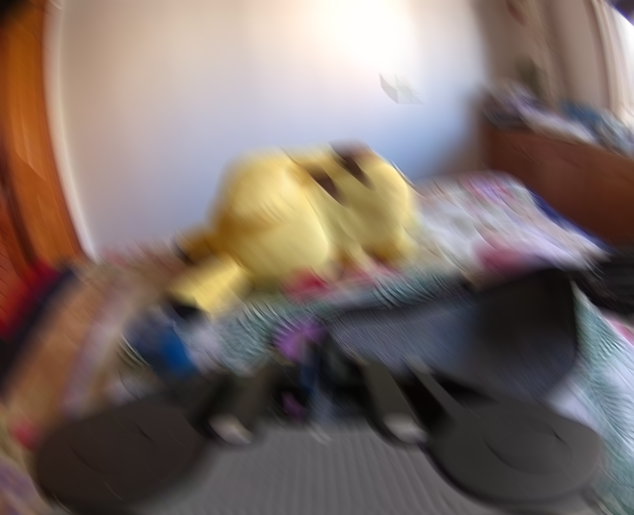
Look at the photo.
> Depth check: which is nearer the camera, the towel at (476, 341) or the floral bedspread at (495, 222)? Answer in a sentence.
Checking the towel at (476, 341) against the floral bedspread at (495, 222), the one with less depth is the towel.
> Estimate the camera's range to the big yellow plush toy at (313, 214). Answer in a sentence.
The distance between the camera and the big yellow plush toy at (313, 214) comes out to 49.6 centimeters.
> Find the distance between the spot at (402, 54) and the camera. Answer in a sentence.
The spot at (402, 54) is at a depth of 124.4 centimeters.
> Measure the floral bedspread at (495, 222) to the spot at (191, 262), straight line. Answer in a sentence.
The vector from the floral bedspread at (495, 222) to the spot at (191, 262) has a length of 75.9 centimeters.
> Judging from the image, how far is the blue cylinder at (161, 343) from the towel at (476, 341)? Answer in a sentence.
The blue cylinder at (161, 343) and the towel at (476, 341) sit about 29.4 centimeters from each other.
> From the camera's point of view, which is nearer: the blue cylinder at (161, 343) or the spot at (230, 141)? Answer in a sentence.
For the blue cylinder at (161, 343) versus the spot at (230, 141), closer to the camera is the blue cylinder at (161, 343).
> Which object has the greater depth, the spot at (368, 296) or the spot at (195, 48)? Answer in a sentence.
Comparing how far the spot at (368, 296) and the spot at (195, 48) are from the camera, the farther is the spot at (195, 48).
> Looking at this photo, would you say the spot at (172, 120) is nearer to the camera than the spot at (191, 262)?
No
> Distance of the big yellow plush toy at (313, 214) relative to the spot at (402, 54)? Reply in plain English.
Straight-line distance, the spot at (402, 54) to the big yellow plush toy at (313, 214): 141.9 centimeters.
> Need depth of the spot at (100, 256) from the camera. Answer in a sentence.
Looking through the camera, the spot at (100, 256) is about 65.5 centimeters away.
